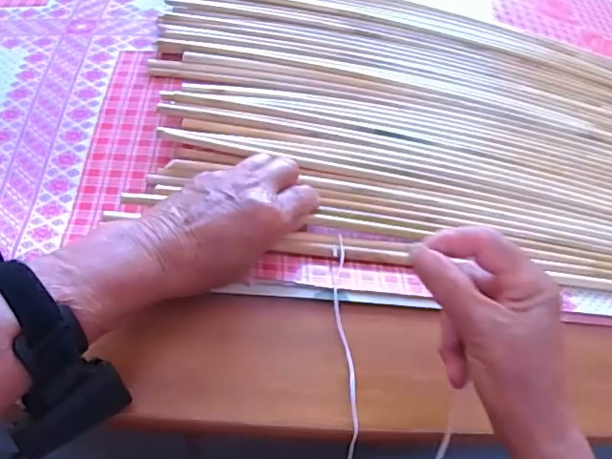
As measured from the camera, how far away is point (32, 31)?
0.500 meters

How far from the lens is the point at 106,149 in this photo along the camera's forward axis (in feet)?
1.432

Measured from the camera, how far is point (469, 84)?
54.0cm

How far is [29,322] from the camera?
25.4 centimetres

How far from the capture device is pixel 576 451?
260 millimetres

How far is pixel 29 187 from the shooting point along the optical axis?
16.06 inches
